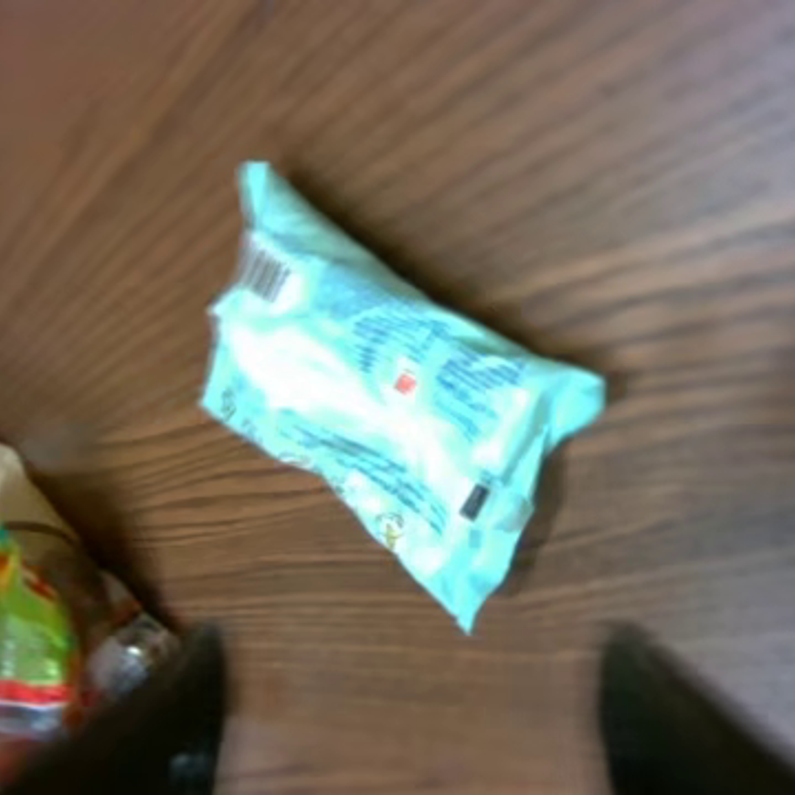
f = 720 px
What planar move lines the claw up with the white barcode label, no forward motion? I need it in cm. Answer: Left: 4 centimeters, then up: 2 centimeters.
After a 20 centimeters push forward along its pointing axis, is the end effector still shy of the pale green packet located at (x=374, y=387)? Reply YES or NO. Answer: NO.
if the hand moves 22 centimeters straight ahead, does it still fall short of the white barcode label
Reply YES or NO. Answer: NO.
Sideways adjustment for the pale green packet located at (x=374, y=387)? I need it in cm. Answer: Left: 1 centimeter.
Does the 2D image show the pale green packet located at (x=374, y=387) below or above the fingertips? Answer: In the 2D image, the pale green packet located at (x=374, y=387) is above the fingertips.
